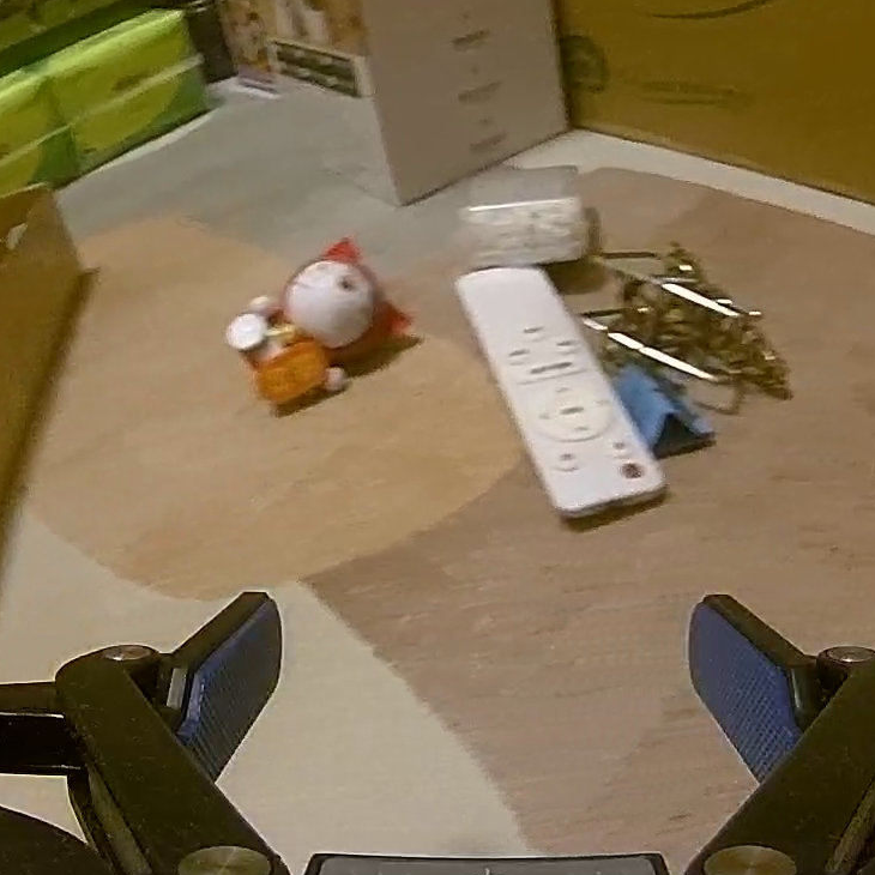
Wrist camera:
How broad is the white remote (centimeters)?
4.0
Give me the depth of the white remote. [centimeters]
31.1
